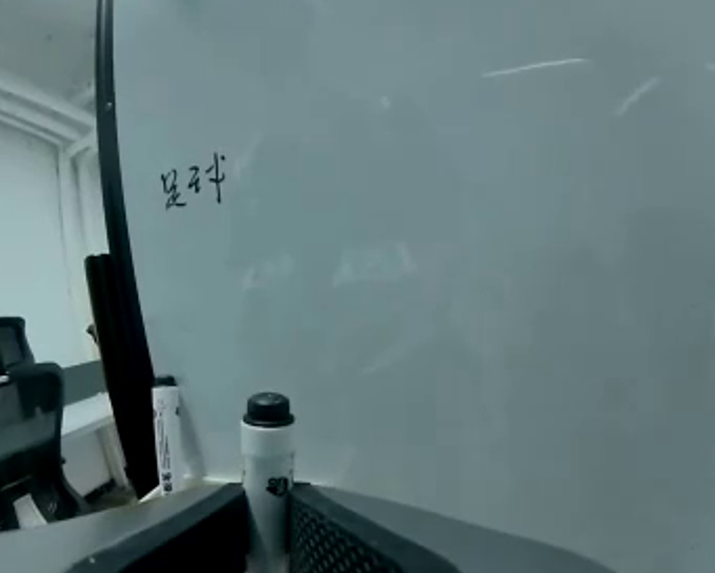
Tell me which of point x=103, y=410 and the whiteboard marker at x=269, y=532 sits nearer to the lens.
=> The whiteboard marker at x=269, y=532 is closer.
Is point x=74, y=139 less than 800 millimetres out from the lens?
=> No.
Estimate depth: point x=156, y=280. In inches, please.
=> Its depth is about 6.8 inches.
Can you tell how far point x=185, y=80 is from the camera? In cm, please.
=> The camera is 17.1 centimetres from point x=185, y=80.
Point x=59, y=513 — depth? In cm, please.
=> About 54.8 centimetres.
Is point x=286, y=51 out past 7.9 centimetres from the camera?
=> Yes.
